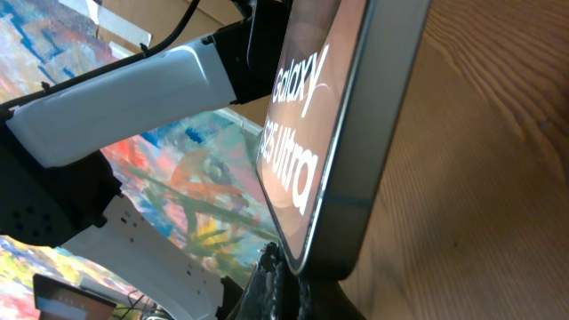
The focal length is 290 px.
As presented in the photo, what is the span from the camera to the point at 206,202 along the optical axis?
114.3 cm

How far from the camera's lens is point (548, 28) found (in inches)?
13.30

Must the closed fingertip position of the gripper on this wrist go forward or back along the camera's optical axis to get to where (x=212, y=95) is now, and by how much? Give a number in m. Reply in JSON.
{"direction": "forward", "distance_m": 0.137}

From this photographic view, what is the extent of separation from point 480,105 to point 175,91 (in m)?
0.367

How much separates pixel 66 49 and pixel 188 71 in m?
0.766

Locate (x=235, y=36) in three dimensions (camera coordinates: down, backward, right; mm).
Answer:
(-92, -218, -35)

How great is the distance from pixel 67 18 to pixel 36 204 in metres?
0.679

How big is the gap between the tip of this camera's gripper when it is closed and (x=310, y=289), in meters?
0.032

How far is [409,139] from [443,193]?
0.125 m

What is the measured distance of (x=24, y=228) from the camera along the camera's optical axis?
26.1 cm

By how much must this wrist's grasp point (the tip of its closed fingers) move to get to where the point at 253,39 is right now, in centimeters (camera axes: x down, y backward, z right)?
(-11.9, -10.9, -2.0)

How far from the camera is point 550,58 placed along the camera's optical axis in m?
0.318

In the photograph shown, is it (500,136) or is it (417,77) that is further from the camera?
(417,77)

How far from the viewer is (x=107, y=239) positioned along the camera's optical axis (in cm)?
30.3

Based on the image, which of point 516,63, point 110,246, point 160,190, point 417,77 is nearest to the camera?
point 110,246

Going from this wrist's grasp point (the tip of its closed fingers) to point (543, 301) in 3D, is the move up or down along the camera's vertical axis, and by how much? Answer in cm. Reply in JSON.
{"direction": "down", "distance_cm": 7.8}

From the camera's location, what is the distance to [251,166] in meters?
1.004

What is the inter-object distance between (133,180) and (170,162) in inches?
7.54

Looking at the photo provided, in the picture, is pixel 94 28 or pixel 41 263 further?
pixel 41 263

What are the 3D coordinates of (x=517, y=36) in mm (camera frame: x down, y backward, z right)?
(-158, -369, 305)

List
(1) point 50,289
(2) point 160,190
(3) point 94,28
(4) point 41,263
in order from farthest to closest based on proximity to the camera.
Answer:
(4) point 41,263 > (1) point 50,289 > (2) point 160,190 > (3) point 94,28

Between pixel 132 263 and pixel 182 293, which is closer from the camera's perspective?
pixel 132 263

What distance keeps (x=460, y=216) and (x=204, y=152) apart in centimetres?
80.4

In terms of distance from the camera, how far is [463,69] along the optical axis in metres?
0.423

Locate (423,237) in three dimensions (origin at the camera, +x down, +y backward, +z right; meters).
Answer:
(0.095, -0.346, 0.171)

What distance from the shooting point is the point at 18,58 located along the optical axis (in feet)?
2.572

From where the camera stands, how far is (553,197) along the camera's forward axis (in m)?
0.253
